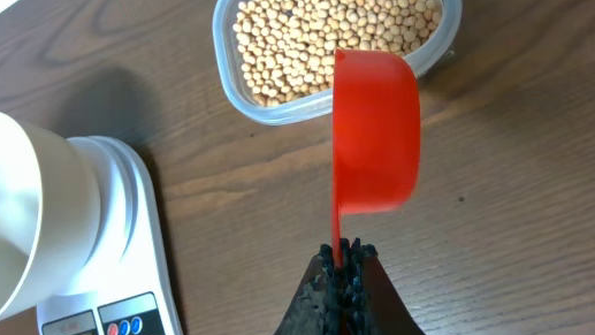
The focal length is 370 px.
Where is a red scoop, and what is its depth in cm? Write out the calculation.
Position in the image: (376, 92)
Edge pixels: (334, 158), (418, 158)
Size in the image = 418 − 334 = 84 px
True size ≈ 2.4 cm
Distance = focal length × true size / size in the image = 370 × 2.4 / 84 = 10.6 cm
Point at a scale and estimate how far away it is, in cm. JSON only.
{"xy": [108, 318], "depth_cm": 32.5}
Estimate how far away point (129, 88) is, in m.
0.385
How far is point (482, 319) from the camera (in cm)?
24.2
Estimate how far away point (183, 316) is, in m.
0.322
